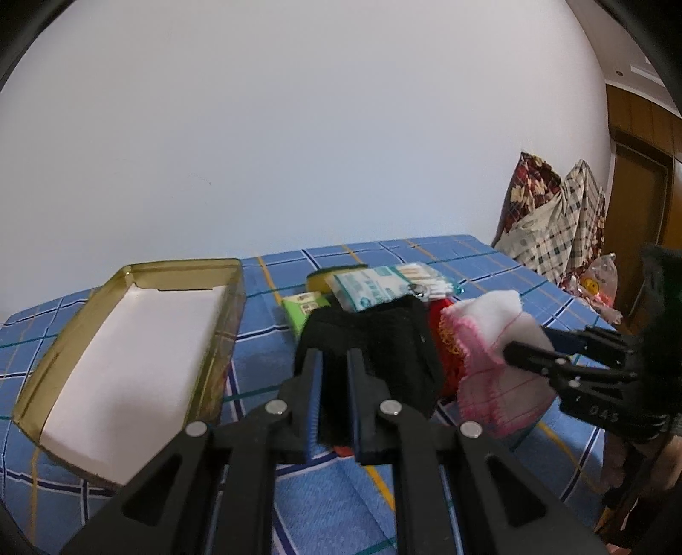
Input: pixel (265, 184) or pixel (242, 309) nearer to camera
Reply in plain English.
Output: Pixel (242, 309) is closest.
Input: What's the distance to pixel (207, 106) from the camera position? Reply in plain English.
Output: Looks like 27.9 cm.
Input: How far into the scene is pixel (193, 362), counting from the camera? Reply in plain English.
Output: Roughly 21.9 cm.
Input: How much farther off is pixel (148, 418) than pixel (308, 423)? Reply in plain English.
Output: 8.5 cm farther.
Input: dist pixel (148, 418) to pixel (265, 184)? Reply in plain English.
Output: Around 36.1 cm, point to point.
